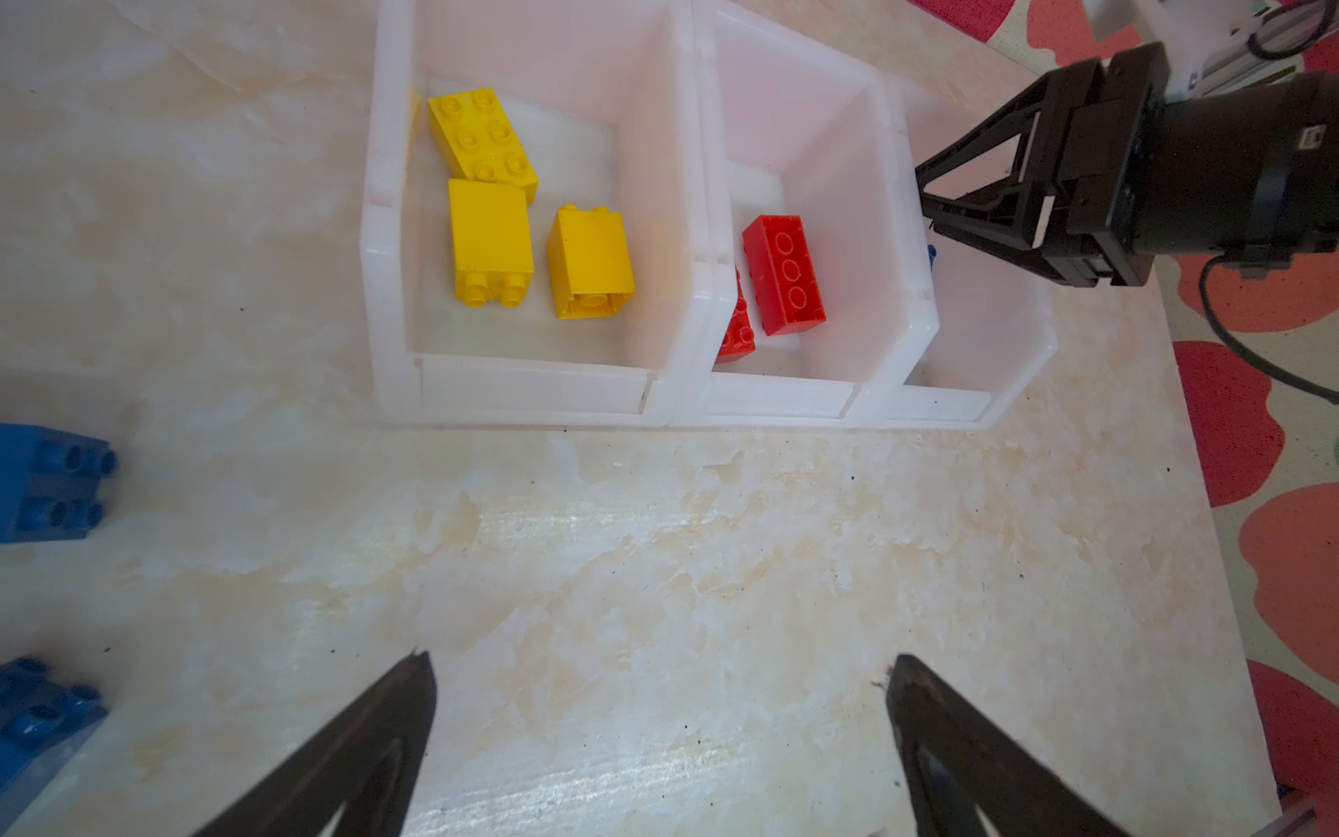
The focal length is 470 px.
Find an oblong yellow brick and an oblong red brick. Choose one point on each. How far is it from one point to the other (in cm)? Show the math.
Oblong yellow brick: pixel (482, 134), depth ≈ 22.0 cm
Oblong red brick: pixel (783, 276), depth ≈ 27.6 cm
Gap across the image ≈ 16.3 cm
Depth gap = 27.6 − 22.0 = 5.6 cm
Total distance = √(gap across the image² + depth gap²) = √(16.3² + 5.6²) = 17.2 cm
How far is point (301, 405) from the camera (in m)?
0.191
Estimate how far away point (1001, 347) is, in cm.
30.4
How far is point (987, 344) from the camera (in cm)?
31.2
